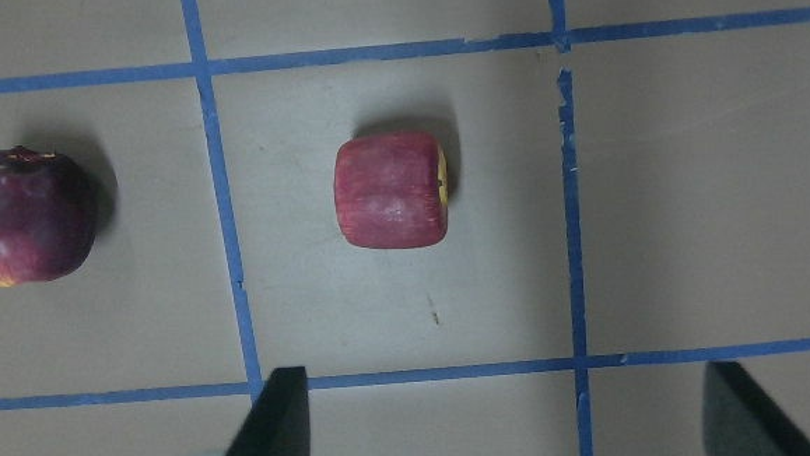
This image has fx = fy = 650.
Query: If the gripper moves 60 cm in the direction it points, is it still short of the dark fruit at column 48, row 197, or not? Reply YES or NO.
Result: NO
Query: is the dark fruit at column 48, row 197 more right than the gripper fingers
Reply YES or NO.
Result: NO
